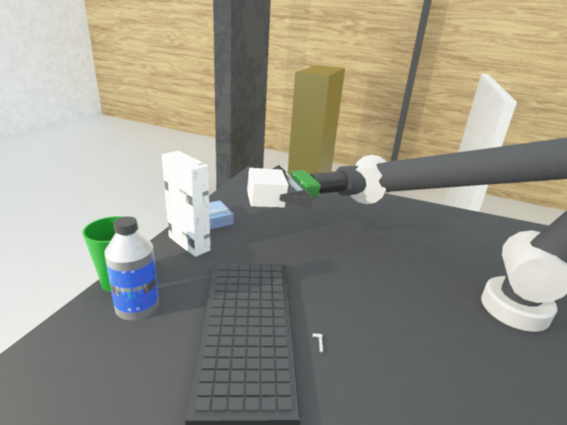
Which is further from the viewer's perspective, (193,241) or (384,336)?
(193,241)

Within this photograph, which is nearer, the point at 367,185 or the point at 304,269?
the point at 304,269

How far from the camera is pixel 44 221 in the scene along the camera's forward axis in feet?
7.244

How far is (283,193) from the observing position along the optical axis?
2.233 feet

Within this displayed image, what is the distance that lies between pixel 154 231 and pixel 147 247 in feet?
5.685

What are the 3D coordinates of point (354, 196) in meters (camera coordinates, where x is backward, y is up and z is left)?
(-0.796, 0.033, -0.149)

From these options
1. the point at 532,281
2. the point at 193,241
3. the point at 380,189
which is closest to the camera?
the point at 532,281

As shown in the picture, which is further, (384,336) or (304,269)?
(304,269)

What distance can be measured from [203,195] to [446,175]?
1.417ft

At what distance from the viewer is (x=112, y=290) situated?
55.5 centimetres

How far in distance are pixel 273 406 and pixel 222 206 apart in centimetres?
49.5

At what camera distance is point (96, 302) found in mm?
597

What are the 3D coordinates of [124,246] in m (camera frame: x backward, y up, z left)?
(-0.522, -0.047, 0.219)

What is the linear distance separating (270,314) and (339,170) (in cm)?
35.0

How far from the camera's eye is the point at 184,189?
0.675 m

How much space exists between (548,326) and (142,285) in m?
0.637

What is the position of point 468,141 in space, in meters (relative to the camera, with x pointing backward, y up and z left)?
(-2.038, 0.382, -0.995)

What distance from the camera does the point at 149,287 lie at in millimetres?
560

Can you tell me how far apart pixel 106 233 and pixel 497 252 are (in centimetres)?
77.5

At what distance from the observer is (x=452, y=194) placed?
219.5cm

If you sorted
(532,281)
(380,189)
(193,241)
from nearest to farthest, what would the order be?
(532,281) → (193,241) → (380,189)

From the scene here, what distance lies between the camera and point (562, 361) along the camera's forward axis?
0.553 meters

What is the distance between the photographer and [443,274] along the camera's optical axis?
72.6cm
